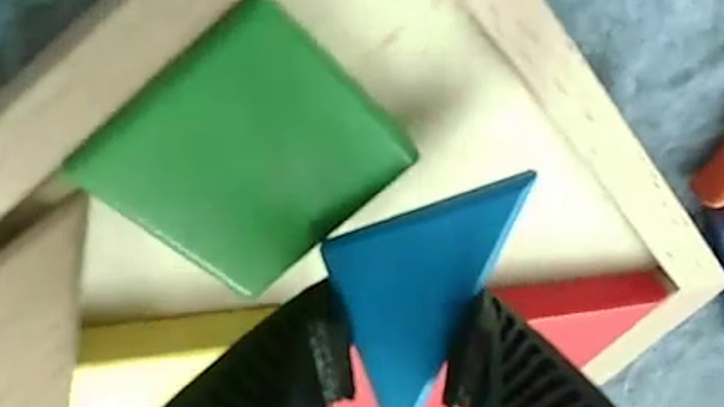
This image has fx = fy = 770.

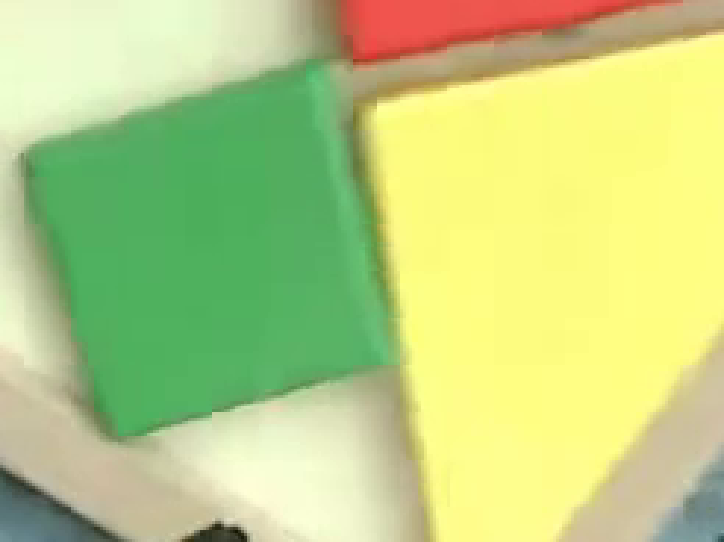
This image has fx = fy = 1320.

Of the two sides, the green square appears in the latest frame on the left.
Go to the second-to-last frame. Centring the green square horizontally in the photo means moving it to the right.
